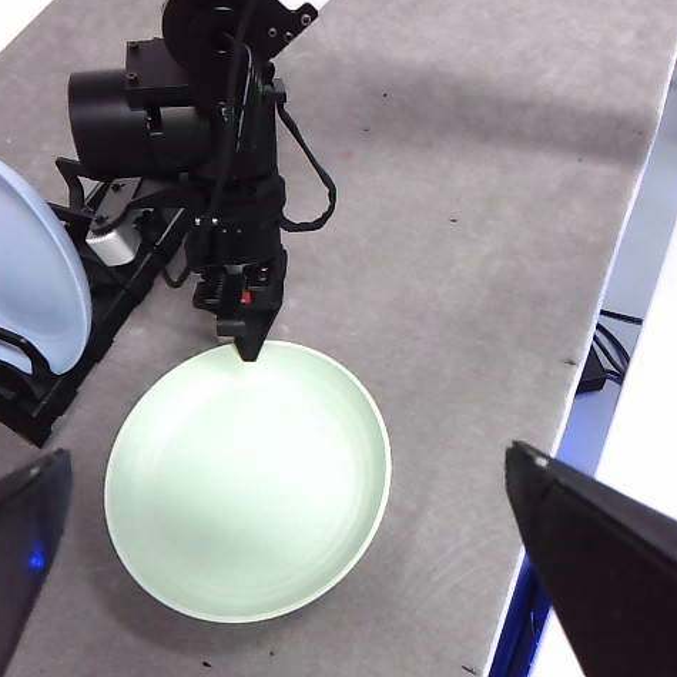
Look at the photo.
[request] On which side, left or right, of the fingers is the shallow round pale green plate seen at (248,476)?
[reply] left
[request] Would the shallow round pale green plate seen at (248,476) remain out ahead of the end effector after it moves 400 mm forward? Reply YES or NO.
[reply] NO
